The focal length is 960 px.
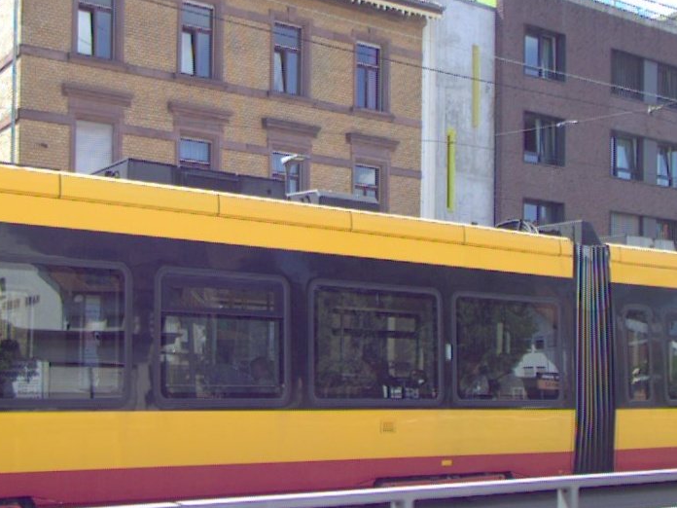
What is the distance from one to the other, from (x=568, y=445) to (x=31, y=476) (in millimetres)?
7230

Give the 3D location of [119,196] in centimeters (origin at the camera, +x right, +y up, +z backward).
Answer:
(-207, 53, -891)

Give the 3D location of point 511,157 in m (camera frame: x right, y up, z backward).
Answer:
(5.76, 3.12, -33.98)

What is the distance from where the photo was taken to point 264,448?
31.5ft

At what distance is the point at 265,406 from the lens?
31.6ft

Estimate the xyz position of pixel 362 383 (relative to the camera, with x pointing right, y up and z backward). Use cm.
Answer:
(24, -139, -1064)

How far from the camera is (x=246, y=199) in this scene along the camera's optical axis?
32.1ft

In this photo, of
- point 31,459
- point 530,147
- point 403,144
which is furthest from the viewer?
point 530,147

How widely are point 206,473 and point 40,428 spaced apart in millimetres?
1753

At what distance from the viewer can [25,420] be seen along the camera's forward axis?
8.07 meters

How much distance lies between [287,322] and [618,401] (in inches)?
211

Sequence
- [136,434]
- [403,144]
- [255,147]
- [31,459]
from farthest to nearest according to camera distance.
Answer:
[403,144], [255,147], [136,434], [31,459]

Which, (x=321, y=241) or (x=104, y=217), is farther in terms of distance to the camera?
(x=321, y=241)

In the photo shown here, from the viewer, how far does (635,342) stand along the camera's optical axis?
44.6ft

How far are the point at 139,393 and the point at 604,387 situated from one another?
22.3ft

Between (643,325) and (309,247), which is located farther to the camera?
(643,325)

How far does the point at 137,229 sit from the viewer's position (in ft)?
29.3

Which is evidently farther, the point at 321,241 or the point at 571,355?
the point at 571,355

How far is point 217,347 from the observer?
962 centimetres

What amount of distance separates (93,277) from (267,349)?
271cm

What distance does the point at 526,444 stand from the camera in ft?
39.2

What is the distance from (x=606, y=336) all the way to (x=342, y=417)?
4.47 meters

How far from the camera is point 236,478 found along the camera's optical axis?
30.9ft
